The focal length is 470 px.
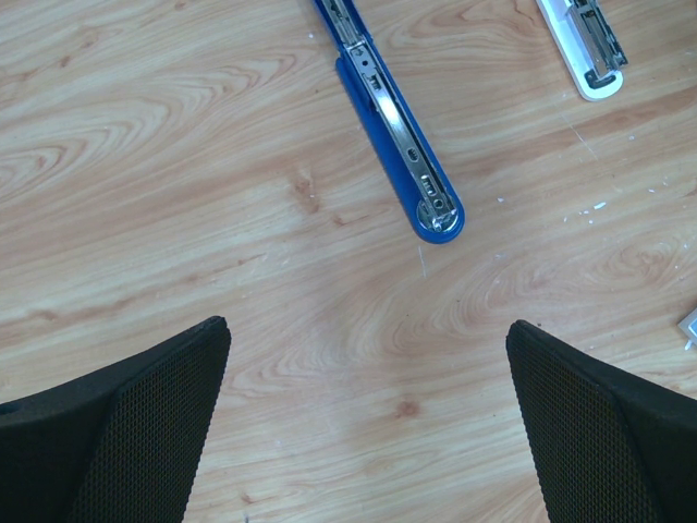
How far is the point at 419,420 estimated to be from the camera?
1.077ft

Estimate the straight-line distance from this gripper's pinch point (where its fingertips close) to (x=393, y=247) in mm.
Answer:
192

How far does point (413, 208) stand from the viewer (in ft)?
1.07

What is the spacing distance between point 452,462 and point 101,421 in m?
0.29

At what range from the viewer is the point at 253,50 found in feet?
1.16

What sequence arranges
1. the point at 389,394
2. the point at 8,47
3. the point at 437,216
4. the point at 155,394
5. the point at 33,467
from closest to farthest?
the point at 33,467 < the point at 155,394 < the point at 437,216 < the point at 389,394 < the point at 8,47

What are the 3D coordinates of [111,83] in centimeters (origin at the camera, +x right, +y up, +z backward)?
(-17.8, 13.4, -36.0)

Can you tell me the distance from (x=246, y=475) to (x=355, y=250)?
17.9 cm

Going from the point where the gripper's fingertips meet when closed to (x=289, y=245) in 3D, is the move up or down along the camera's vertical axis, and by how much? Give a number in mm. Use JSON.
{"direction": "up", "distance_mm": 31}

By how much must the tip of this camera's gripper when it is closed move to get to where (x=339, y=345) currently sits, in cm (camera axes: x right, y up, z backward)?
(-1.2, -4.0, -18.7)

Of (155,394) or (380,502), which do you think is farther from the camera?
(380,502)

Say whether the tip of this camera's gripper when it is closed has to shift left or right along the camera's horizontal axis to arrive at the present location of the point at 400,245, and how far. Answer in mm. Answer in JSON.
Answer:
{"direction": "right", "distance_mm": 31}

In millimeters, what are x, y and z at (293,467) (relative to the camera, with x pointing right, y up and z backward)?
(-39, -147, -334)

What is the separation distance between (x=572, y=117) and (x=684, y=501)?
322mm

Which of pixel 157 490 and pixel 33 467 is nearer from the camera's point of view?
pixel 33 467

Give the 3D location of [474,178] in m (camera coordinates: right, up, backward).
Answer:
(0.090, 0.060, -0.334)

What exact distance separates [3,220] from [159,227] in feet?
0.40

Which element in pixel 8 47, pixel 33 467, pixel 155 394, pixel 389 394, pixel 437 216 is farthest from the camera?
pixel 8 47

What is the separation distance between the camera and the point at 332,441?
0.33 meters

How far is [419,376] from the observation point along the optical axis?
1.082 ft

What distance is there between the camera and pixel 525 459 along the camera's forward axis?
321 millimetres

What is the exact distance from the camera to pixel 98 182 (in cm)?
35.7

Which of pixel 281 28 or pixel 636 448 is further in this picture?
pixel 281 28

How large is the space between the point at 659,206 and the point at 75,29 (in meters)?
0.45

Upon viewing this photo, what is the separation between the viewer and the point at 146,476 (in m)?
0.10

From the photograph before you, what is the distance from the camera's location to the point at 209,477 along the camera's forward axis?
33.8 cm

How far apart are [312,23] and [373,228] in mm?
159
